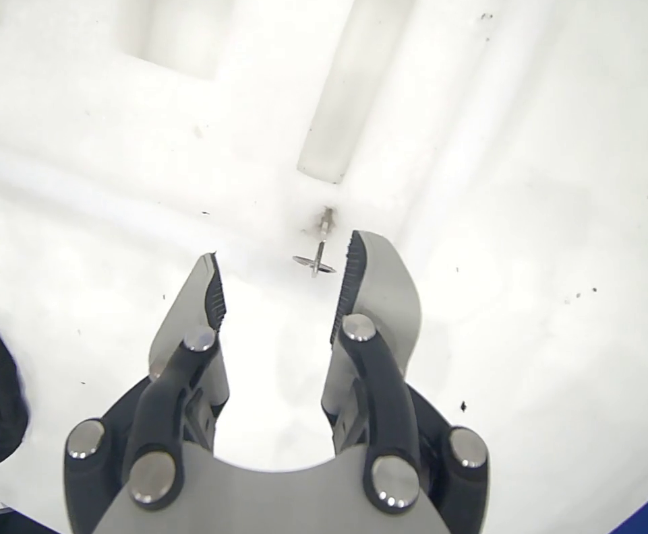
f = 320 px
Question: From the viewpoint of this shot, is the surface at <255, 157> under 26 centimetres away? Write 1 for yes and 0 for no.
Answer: 1

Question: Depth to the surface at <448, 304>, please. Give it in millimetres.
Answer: That's 204 millimetres.

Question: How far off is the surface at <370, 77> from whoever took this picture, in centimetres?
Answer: 13.6 centimetres, roughly.

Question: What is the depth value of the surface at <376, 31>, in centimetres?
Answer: Roughly 13.1 centimetres.

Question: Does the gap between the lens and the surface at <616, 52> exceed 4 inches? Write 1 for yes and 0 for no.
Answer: 1

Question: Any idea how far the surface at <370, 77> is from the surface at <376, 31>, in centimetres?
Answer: Around 1.8 centimetres, point to point.

